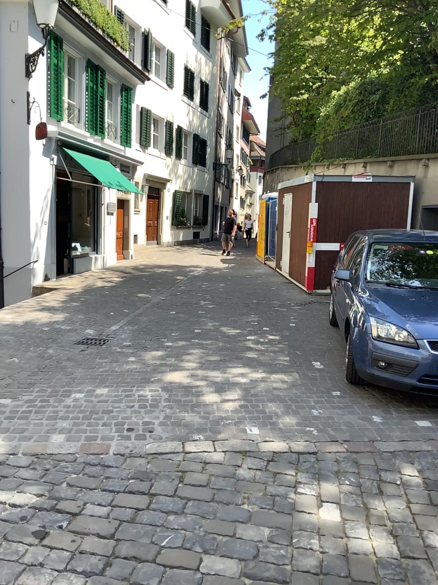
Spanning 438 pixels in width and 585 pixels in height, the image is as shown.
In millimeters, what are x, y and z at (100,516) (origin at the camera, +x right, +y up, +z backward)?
(-625, -1177, -2537)

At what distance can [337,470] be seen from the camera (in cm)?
312

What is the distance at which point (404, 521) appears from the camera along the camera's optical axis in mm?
2604

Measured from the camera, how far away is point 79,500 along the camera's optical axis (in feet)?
8.79

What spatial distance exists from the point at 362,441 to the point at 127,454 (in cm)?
169

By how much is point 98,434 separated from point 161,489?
34.0 inches

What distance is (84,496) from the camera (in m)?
2.72

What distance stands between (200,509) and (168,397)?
1.62 meters

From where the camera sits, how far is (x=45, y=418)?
3701mm

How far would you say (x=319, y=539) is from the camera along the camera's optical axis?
243cm

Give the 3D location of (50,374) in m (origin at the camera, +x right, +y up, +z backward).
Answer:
(-1.60, -0.79, -4.59)

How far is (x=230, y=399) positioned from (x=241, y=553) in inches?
75.7

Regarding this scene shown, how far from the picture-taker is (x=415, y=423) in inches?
152

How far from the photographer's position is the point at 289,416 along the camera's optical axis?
12.9 feet

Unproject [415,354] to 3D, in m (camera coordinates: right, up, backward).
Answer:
(1.57, -0.51, -3.91)

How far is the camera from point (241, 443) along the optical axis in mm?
3451
